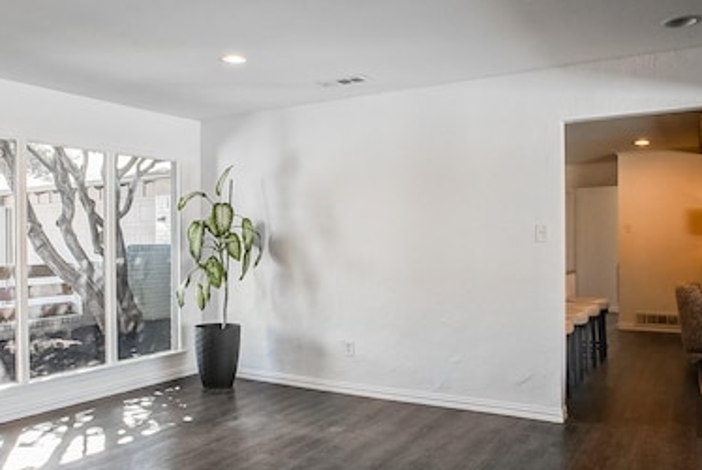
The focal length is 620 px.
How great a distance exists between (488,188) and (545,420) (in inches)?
64.3

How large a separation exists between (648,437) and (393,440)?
1.57m

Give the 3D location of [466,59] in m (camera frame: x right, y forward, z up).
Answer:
(0.73, 4.04, 1.13)

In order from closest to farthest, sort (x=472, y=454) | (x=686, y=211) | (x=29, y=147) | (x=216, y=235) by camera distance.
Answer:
(x=472, y=454), (x=29, y=147), (x=216, y=235), (x=686, y=211)

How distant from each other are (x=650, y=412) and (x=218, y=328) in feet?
10.9

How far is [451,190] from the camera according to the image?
4649 mm

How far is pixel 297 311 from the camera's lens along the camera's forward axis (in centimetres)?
536

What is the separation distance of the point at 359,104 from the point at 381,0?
2.02 m

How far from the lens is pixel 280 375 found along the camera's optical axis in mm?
5443

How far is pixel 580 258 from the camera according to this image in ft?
34.9

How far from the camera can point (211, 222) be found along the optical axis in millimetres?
5369

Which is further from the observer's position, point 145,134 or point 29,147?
point 145,134

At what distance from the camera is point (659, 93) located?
3.98m

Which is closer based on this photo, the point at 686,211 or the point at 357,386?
the point at 357,386

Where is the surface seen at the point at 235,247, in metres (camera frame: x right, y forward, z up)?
(-1.01, 5.33, -0.11)

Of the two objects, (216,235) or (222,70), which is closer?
(222,70)

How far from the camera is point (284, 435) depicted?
392cm

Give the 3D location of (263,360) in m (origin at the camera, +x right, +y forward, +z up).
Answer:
(-0.79, 5.54, -1.13)

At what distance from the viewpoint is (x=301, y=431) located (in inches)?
158

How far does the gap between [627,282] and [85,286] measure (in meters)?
7.01

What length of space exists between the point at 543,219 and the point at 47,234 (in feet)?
11.8

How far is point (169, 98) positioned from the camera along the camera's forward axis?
4906 mm

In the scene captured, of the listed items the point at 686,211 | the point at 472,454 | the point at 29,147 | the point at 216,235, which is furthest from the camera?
the point at 686,211
